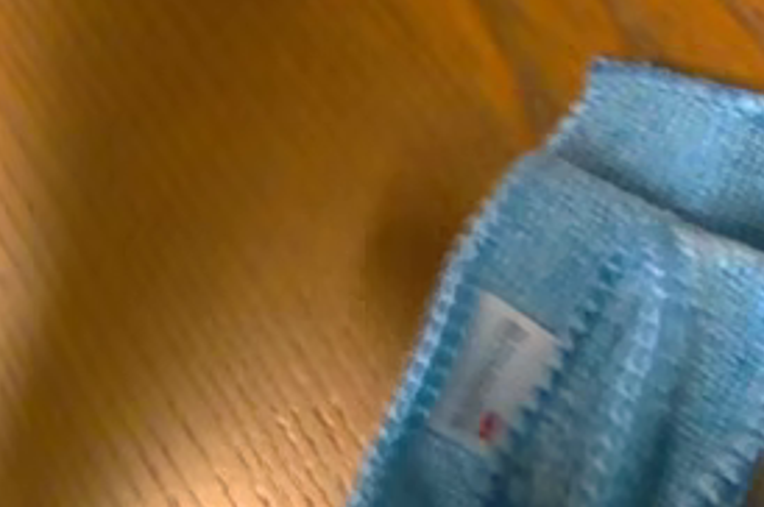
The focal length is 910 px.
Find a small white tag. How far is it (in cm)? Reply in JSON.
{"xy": [508, 355], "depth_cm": 14.2}
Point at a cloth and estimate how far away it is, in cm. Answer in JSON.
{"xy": [743, 277], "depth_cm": 13.3}
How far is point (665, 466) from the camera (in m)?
0.133
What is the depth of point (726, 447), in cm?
13.1
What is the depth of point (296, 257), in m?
0.157
